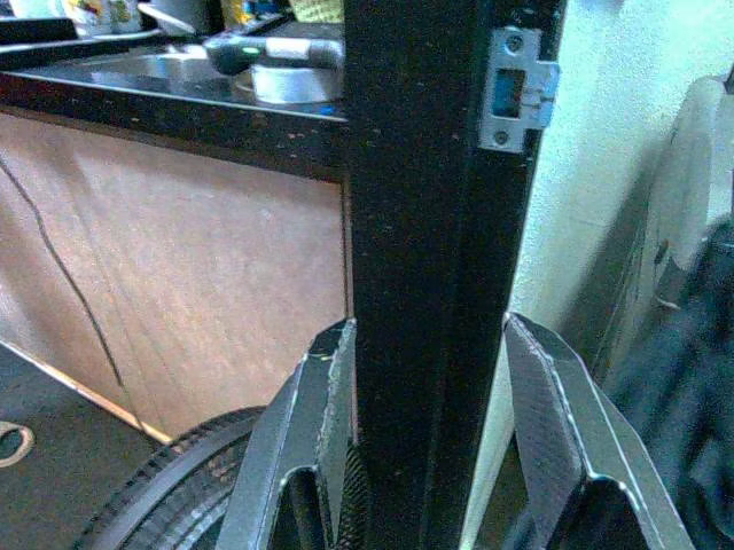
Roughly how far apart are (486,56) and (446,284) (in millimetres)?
153

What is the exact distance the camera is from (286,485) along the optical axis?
68 mm

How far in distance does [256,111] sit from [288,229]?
0.122 metres

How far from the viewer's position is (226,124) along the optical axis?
0.441 m

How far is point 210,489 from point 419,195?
301mm

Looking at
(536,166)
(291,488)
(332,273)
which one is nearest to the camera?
(291,488)

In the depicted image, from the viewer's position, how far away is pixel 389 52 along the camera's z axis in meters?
0.280

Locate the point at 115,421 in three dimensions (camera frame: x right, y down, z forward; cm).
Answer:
(-63.1, 34.4, 114.1)

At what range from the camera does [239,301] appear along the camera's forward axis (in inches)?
23.88

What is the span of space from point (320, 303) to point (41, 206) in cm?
55.7

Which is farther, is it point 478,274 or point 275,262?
point 275,262

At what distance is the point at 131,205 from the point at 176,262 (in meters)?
0.095

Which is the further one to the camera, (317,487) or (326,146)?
(326,146)

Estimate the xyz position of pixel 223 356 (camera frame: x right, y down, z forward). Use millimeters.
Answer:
(-226, 116, 699)

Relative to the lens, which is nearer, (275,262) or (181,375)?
(275,262)

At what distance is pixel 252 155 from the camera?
17.80 inches

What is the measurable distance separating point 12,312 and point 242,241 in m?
0.893

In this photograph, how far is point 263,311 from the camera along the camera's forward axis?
23.14 inches

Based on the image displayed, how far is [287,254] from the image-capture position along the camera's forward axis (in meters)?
0.508

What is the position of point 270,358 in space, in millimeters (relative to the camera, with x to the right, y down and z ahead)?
(-141, 106, 634)

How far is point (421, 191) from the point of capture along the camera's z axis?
31.9cm

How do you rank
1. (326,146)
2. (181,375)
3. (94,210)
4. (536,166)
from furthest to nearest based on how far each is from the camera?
1. (181,375)
2. (94,210)
3. (326,146)
4. (536,166)

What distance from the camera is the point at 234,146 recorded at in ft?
1.495
